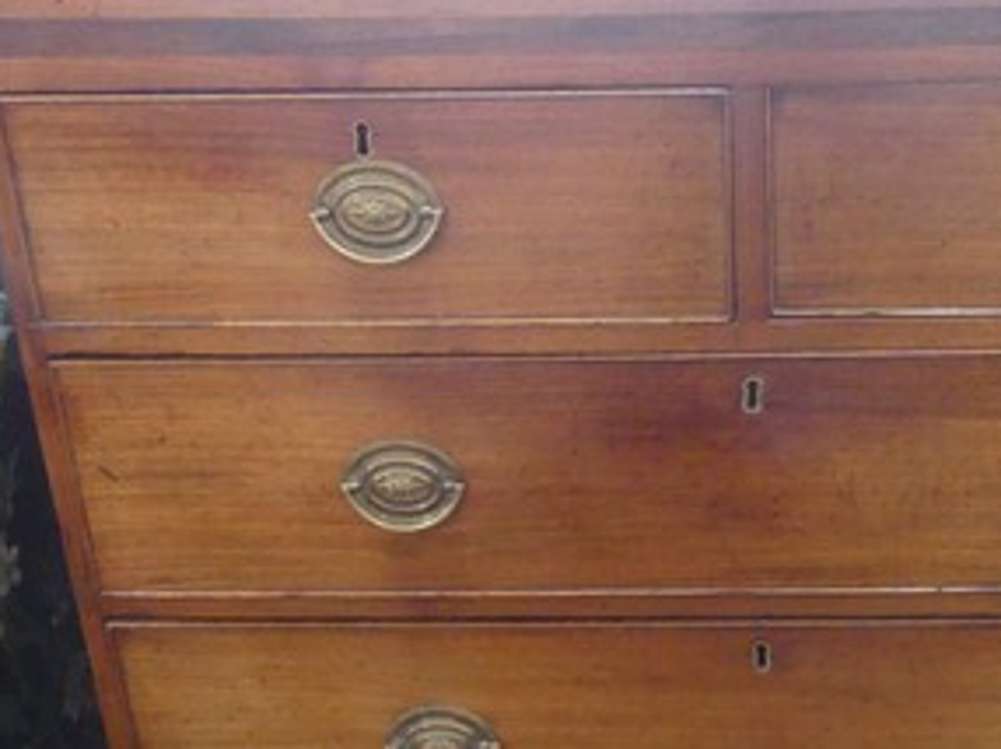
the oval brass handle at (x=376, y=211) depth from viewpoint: 170 cm
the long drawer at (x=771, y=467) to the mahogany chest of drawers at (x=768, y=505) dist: 3 cm
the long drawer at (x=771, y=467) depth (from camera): 176 cm
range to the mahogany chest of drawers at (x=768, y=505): 177 cm
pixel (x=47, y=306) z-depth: 173 cm
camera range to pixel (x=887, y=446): 175 cm
